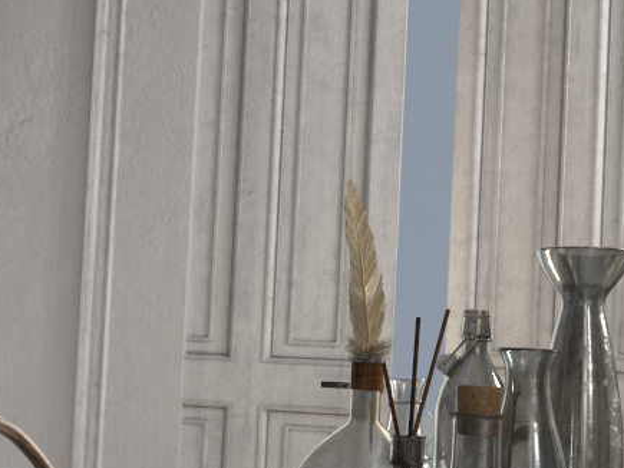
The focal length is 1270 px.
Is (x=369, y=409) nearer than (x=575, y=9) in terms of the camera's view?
Yes

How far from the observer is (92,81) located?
16.1 feet

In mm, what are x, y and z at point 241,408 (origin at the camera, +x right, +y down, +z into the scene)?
(-258, 643, 4668)

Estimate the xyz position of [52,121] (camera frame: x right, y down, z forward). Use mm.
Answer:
(-1025, -446, 4997)

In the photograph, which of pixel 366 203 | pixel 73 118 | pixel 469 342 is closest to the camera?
pixel 469 342

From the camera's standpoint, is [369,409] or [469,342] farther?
[469,342]

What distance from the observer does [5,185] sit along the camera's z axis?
502 centimetres

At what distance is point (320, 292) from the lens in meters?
4.67

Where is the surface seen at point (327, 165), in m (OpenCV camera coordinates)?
(0.05, -0.25, 4.72)

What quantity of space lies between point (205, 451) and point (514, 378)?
11.3 ft

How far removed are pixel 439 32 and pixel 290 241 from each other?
40.7 meters

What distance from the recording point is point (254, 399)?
466cm

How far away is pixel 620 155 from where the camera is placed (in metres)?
4.59

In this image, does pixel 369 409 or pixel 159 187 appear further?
pixel 159 187

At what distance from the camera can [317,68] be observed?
4.78 m

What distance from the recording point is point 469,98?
4978mm

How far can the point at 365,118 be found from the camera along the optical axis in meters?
4.71

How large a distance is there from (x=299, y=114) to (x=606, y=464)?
336 cm

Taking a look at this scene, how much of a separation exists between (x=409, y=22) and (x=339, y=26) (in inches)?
1594

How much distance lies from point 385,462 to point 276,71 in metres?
3.60

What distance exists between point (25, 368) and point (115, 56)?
1265 millimetres

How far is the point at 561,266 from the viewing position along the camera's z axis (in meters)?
1.55

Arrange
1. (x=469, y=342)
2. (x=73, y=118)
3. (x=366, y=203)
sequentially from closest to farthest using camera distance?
(x=469, y=342) → (x=366, y=203) → (x=73, y=118)
